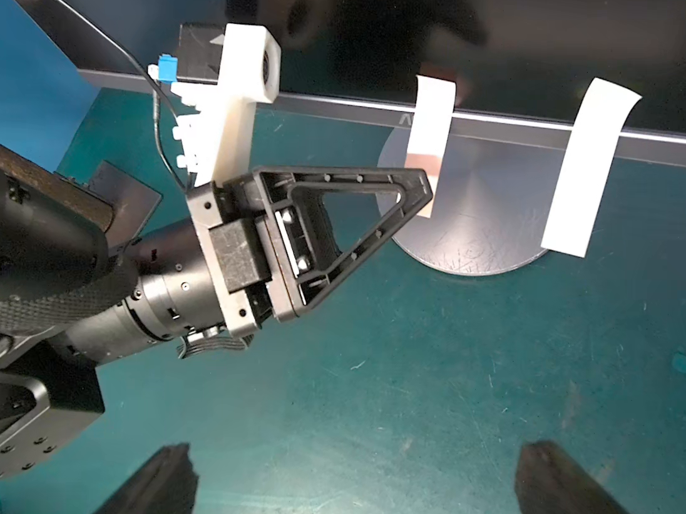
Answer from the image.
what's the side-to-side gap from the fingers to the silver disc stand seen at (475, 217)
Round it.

right 5 inches

